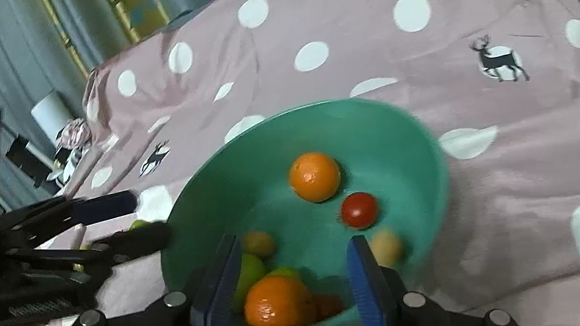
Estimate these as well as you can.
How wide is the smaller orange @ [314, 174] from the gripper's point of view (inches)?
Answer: About 1.8 inches.
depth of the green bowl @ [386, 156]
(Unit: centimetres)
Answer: Its depth is about 24.2 centimetres.
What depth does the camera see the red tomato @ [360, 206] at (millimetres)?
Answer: Looks like 226 millimetres.
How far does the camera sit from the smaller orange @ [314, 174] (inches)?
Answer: The camera is 10.2 inches from the smaller orange @ [314, 174].
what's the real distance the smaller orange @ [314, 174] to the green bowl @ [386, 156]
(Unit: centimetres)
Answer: Approximately 6.4 centimetres.
